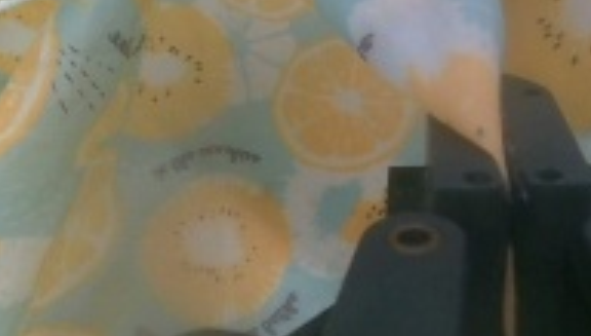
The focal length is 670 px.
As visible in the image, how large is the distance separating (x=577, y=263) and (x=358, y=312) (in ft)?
0.09

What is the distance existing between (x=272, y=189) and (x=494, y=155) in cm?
8.6

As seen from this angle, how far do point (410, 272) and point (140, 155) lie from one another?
11.6cm

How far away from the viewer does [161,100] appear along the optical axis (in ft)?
0.55

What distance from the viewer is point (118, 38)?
162 mm

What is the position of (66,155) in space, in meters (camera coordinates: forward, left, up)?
(0.166, 0.051, 0.004)

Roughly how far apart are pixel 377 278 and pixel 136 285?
11.9cm

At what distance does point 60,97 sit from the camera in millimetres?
161

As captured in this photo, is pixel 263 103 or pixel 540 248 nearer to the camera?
pixel 540 248

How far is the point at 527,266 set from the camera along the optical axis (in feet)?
0.26

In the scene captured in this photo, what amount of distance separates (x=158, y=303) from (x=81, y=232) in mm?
25

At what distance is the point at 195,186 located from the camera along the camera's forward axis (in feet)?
0.56

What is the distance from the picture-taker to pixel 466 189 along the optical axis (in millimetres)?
78

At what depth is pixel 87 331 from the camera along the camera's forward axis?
177 mm

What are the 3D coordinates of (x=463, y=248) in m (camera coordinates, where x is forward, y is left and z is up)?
(0.069, -0.017, -0.008)

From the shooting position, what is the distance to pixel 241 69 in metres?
0.16

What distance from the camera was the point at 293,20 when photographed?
0.15 metres

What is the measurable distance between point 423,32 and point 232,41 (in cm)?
6.8

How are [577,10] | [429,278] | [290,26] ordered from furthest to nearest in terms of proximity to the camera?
[290,26] > [577,10] > [429,278]

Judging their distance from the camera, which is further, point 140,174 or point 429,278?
point 140,174

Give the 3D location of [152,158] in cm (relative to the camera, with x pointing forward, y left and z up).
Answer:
(17.1, 3.3, 0.3)

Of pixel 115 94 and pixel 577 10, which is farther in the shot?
pixel 115 94

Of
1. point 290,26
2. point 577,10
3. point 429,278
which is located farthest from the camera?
point 290,26
